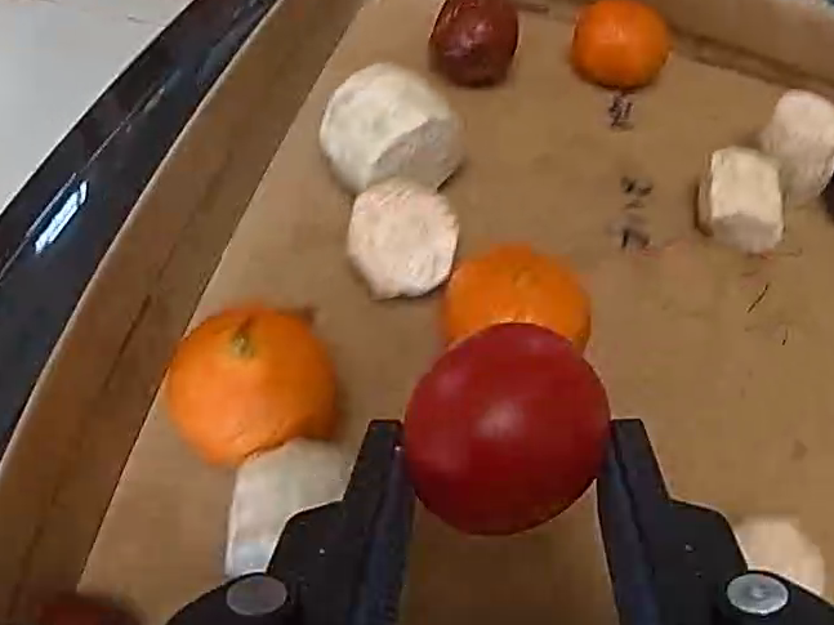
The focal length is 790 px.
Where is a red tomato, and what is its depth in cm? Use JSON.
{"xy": [507, 423], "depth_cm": 10.4}
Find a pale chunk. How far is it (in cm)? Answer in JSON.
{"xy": [384, 126], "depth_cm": 19.5}
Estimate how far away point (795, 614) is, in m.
0.069
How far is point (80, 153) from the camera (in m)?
0.220
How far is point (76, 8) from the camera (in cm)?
141.3
